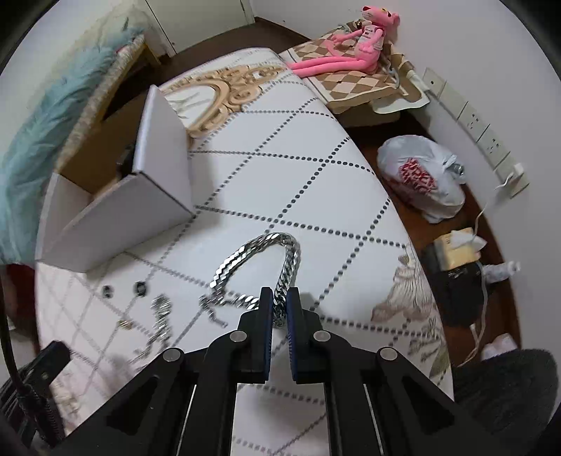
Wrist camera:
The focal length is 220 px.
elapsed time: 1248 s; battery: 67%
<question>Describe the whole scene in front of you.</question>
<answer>A black gripper is reaching over a table with a white patterned cloth, where a braided cord lies in a loop near the gripper's tips. A white open box stands on the table at the left, with a few small dark and brown bits near it. Beyond the table are a pink long-limbed toy, a white plastic bag on the wooden floor and a row of wall sockets.</answer>
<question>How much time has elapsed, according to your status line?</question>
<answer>The elapsed time is 1248 s.</answer>
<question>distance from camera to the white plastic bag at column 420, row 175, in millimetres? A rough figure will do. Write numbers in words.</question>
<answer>four hundred ten millimetres</answer>
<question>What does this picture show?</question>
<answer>It shows your black gripper over a cloth-covered table with a braided cord and a white box, in a room with a wooden floor and a pink toy in the background.</answer>
